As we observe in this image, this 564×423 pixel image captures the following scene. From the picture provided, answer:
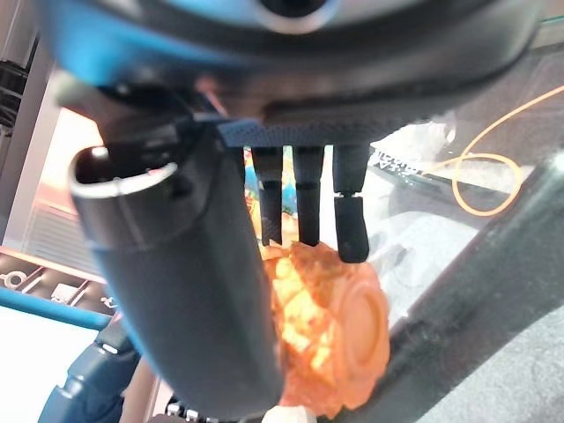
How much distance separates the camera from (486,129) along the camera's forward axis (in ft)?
0.790

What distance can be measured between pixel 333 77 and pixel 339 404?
13.8 centimetres

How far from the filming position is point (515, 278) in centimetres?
17.0

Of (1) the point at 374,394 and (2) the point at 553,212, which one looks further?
(1) the point at 374,394

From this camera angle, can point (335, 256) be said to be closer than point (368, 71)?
No

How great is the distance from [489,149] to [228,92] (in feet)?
0.887

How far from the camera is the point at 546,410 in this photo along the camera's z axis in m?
0.130

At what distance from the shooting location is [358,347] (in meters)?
0.129

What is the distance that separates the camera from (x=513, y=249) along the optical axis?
17.9cm

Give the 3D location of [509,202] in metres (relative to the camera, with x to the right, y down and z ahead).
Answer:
(0.170, -0.012, 0.195)

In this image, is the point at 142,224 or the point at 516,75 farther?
the point at 516,75

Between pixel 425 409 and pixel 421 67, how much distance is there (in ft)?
0.747

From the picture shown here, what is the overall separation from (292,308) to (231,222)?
0.287 ft

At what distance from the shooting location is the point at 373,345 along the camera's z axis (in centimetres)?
13.5

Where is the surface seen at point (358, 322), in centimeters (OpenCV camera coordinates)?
(3.9, 5.2, 13.2)

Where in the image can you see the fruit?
(335, 335)

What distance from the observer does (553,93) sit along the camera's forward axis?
199 mm

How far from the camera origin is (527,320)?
0.505ft
